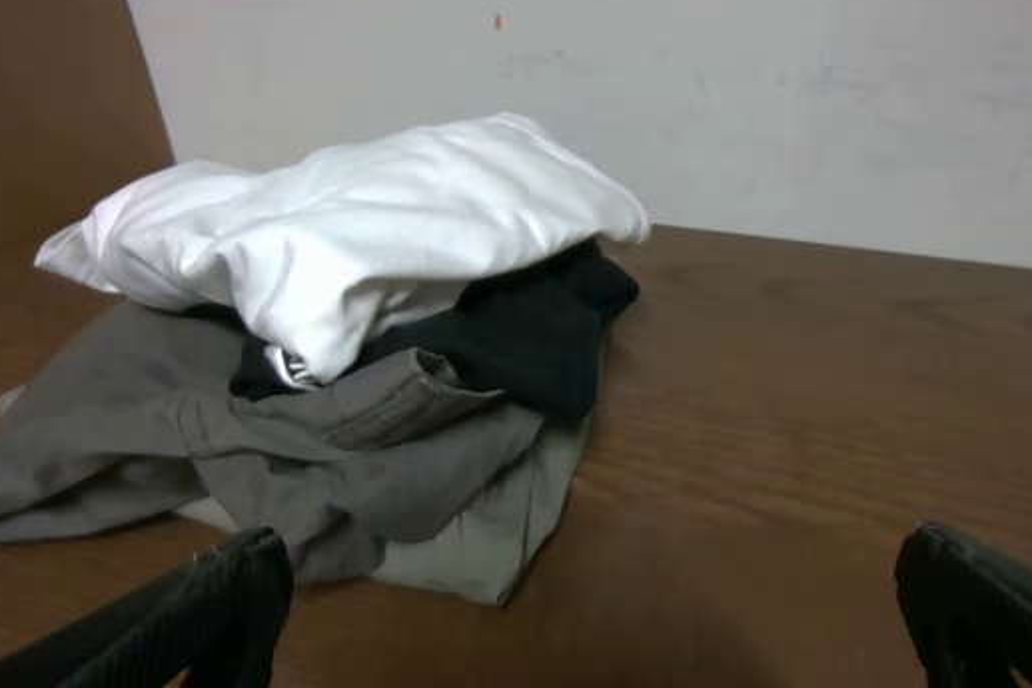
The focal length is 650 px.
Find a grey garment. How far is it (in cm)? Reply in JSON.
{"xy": [346, 465], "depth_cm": 24.4}
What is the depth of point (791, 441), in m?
0.373
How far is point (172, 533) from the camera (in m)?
0.295
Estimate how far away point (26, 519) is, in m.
0.276
